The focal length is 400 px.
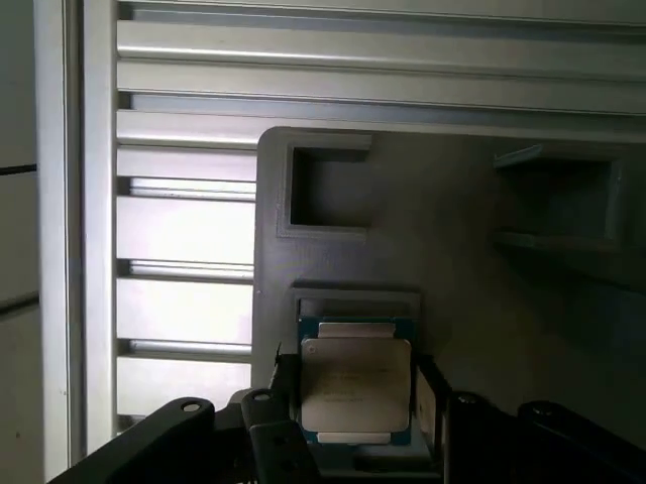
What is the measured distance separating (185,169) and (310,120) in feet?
0.206

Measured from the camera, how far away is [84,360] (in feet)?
0.644

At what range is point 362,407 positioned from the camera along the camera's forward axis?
0.509ft

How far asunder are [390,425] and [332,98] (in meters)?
0.143

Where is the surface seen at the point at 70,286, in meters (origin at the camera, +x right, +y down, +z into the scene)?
(-0.123, 0.019, 0.191)

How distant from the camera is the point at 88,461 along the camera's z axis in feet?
0.264

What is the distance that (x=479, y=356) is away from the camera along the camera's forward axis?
0.618 feet

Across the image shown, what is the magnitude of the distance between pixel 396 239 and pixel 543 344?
0.285 ft

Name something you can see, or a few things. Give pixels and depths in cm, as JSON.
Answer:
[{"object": "cpu", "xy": [354, 390], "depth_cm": 15.5}]

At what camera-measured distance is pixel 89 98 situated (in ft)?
0.602

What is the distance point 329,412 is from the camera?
15.5 centimetres

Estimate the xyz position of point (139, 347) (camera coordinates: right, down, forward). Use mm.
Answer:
(-92, 50, 198)

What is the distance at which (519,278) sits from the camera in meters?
0.184

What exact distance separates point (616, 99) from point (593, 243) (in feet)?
0.281

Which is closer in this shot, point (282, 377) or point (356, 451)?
point (282, 377)

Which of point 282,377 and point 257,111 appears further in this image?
point 257,111

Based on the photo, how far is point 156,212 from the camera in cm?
18.8

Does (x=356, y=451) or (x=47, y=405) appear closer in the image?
(x=356, y=451)
